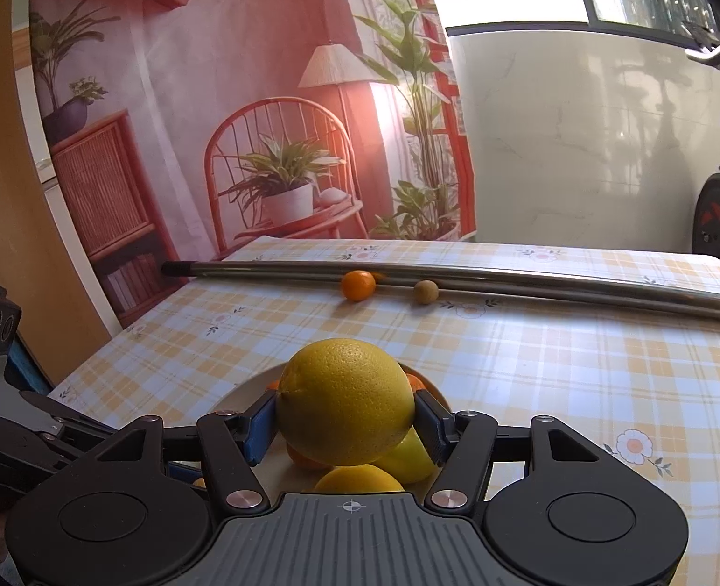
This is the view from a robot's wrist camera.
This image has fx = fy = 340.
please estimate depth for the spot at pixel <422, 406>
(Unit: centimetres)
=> Roughly 11.3 centimetres.
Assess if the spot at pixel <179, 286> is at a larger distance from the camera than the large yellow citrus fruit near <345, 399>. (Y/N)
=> Y.
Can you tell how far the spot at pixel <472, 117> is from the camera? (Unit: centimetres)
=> Roughly 117.1 centimetres.
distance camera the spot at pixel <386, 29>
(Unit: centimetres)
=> Roughly 83.2 centimetres.
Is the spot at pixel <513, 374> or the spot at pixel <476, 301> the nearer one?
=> The spot at pixel <513, 374>.
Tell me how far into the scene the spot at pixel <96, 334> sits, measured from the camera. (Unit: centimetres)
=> Roughly 97.6 centimetres.
